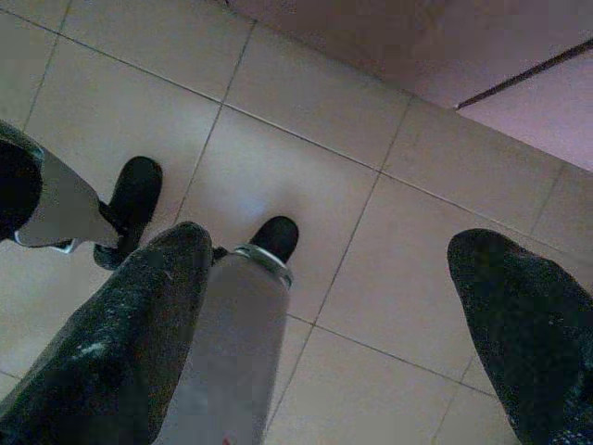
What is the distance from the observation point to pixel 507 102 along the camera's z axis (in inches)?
19.21

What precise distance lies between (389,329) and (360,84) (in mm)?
433

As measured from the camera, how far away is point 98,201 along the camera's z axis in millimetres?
472

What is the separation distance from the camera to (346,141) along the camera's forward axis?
0.63 metres

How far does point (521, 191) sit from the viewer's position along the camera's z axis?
65.0cm

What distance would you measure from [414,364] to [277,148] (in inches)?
18.23

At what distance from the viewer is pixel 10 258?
626 mm

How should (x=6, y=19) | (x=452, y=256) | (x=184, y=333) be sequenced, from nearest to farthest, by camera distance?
(x=184, y=333), (x=452, y=256), (x=6, y=19)

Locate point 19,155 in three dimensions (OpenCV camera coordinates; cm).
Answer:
(-22.8, -5.2, 30.2)

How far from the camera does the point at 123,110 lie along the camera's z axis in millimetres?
614

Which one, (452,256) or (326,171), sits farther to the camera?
(326,171)

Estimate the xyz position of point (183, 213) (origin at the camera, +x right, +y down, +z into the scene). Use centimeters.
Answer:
(-19.4, -0.8, 63.4)

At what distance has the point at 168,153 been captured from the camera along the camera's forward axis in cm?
62.4

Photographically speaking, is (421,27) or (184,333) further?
(421,27)

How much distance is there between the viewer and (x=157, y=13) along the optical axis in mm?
601

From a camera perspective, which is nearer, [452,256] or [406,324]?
[452,256]

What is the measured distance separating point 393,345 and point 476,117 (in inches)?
16.42

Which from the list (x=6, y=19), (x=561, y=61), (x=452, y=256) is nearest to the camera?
(x=452, y=256)

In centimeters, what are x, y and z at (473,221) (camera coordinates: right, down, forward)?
(31.1, 0.5, 65.2)

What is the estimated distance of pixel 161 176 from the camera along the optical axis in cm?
62.6

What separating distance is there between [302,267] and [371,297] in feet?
0.44

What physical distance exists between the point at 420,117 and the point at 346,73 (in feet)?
0.47

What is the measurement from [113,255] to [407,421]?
1.970ft
